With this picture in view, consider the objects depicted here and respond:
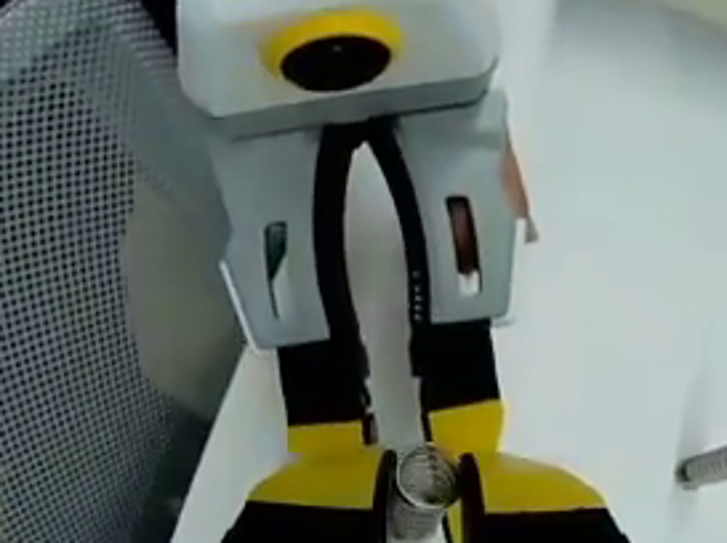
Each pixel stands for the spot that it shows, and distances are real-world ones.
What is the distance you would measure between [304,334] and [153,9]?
0.483 ft

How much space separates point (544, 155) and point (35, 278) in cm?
27.5

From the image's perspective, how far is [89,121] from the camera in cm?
19.6

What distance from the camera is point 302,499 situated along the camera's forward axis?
0.299ft

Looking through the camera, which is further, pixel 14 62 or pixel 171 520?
pixel 171 520

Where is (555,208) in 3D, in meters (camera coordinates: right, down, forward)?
(0.107, -0.034, 0.300)

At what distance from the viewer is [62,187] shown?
0.20 metres

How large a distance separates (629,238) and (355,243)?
0.500 ft

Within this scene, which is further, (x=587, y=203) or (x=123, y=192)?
(x=587, y=203)

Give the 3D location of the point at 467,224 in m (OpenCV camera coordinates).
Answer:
(0.028, -0.013, 0.152)

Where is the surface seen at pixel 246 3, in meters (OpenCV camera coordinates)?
(-0.023, -0.050, 0.096)

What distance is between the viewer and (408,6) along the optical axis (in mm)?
97

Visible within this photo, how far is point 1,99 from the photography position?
162 mm

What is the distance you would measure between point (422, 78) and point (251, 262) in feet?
0.22

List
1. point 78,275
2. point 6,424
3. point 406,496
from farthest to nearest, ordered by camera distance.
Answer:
1. point 78,275
2. point 6,424
3. point 406,496

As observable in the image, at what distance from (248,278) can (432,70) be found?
0.07 meters

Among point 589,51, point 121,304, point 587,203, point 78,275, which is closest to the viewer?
point 78,275

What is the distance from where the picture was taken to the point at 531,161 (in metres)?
0.32

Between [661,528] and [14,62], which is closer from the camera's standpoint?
[14,62]

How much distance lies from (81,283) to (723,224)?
13.51 inches

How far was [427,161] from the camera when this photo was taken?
14.9cm

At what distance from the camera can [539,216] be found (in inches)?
11.73

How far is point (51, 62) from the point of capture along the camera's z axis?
0.566ft
